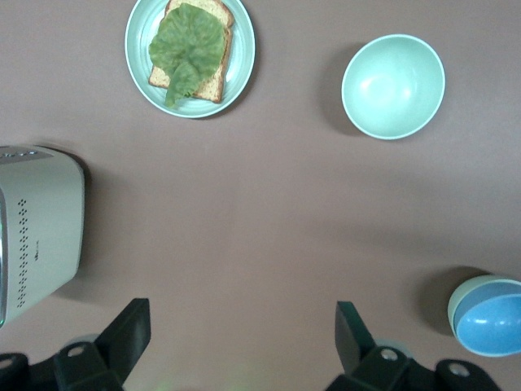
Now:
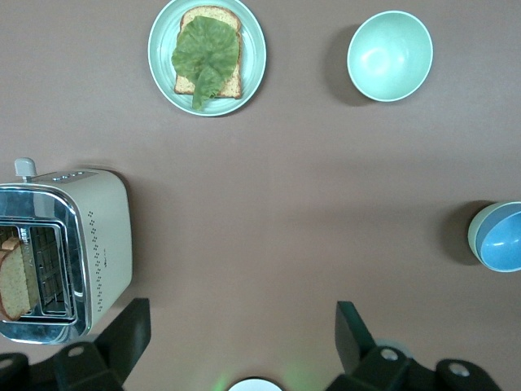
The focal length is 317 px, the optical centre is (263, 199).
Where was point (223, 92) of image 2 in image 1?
[200, 93]
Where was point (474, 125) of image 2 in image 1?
[480, 182]
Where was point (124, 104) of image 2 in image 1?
[96, 86]
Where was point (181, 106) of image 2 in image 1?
[153, 100]
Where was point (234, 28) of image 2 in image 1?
[224, 24]
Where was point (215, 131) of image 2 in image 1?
[188, 134]
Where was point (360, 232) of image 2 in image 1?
[328, 274]
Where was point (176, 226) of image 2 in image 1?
[132, 227]
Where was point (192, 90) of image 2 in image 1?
[167, 84]
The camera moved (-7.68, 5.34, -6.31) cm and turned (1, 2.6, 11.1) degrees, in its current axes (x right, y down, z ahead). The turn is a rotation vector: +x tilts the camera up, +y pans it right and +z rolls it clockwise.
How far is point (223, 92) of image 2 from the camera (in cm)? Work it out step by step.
In image 1: (200, 93)
Lens distortion: small
With the camera's turn undone = (200, 93) rotated by (-1, -2.6, -11.1) degrees = (166, 113)
Shift in x = 166 − 223 = -57 px
Pixels from centre = 166 − 263 = -97 px
Depth = (focal length × move right − pixels from centre × move ahead) ÷ shift = (317 × (-7.68) − (-97) × (-6.31)) ÷ (-57) = (-2434.56 − 612.07) ÷ (-57) = -3046.63 ÷ (-57) = 53.4 cm
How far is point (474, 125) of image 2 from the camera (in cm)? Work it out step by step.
In image 1: (480, 182)
Lens distortion: small
With the camera's turn undone = (480, 182) rotated by (-1, -2.6, -11.1) degrees = (453, 149)
Shift in y = 149 − 125 = 24 px
Pixels from centre = 149 − 199 = -50 px
Depth = (focal length × move down − pixels from centre × move ahead) ÷ shift = (317 × 5.34 − (-50) × (-6.31)) ÷ 24 = (1692.78 − 315.5) ÷ 24 = 1377.28 ÷ 24 = 57.4 cm
